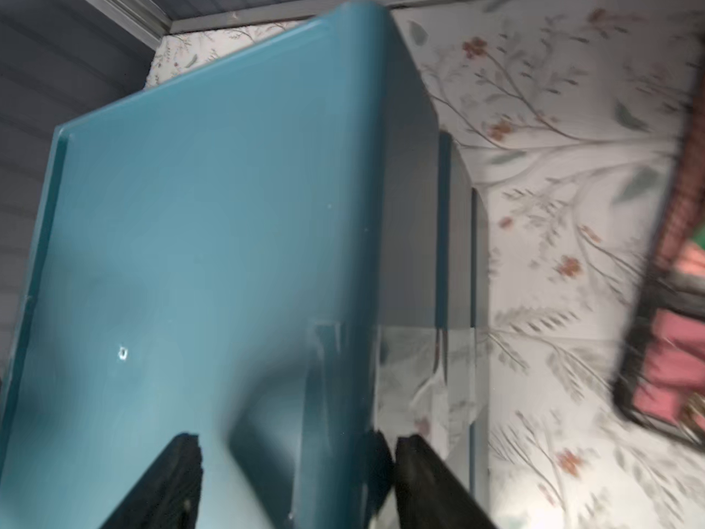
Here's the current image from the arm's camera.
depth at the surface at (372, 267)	88 millimeters
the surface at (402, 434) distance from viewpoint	101 millimeters
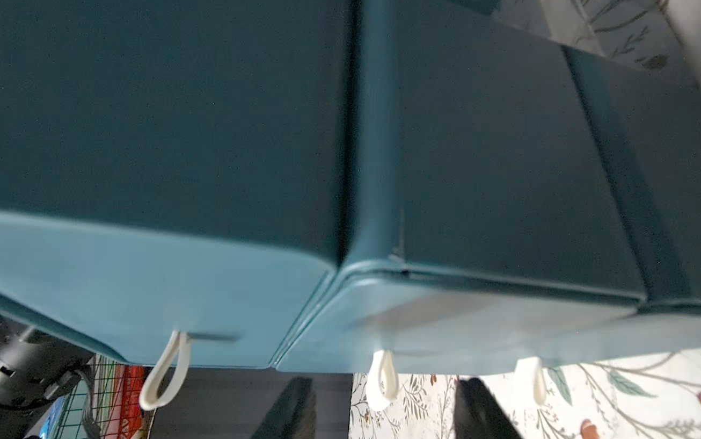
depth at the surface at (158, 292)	89 millimeters
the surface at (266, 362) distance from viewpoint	181 millimeters
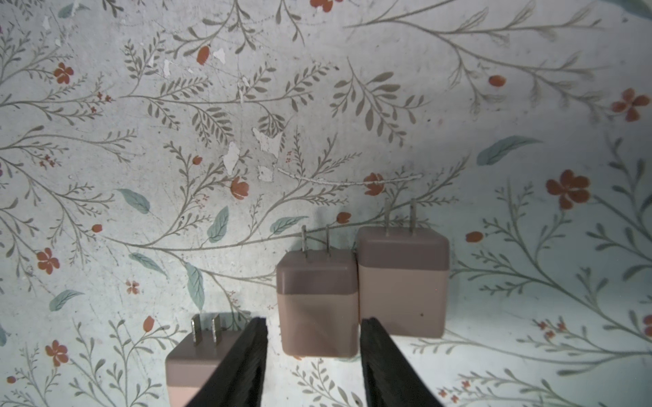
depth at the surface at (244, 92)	139 millimeters
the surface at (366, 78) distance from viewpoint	129 millimeters
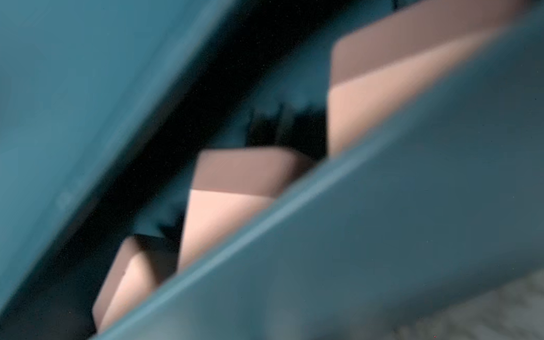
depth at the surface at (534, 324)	74 millimeters
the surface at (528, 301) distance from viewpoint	75 millimeters
